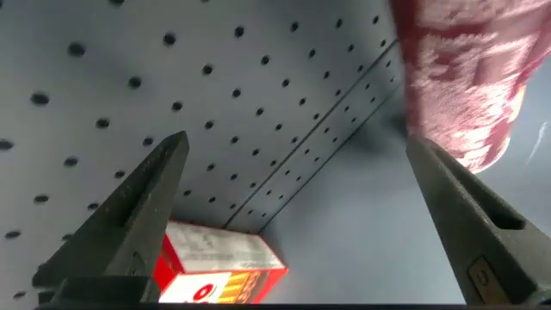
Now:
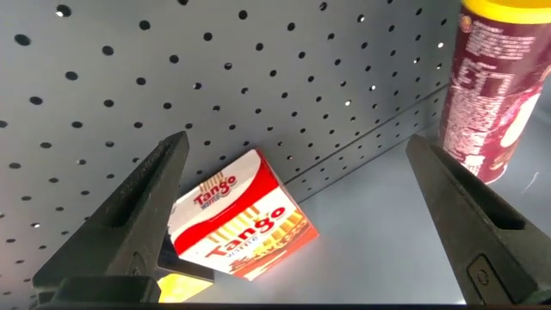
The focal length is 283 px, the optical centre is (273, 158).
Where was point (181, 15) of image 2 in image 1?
out of view
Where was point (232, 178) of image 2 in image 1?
hidden
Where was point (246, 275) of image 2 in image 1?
out of view
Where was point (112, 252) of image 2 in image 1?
on the gripper
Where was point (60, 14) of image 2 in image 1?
out of view
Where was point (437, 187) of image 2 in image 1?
on the gripper
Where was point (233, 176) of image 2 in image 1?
hidden
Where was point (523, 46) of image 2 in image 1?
out of view
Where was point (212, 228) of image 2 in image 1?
out of view
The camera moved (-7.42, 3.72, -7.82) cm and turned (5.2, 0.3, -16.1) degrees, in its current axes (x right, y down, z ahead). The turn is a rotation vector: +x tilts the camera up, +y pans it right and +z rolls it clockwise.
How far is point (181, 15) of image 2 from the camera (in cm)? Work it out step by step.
Same point in image 1: out of view, so can't triangulate
Estimated depth: about 15.9 cm
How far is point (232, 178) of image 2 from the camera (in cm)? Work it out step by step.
Same point in image 1: hidden, so can't triangulate
Estimated depth: about 24.1 cm
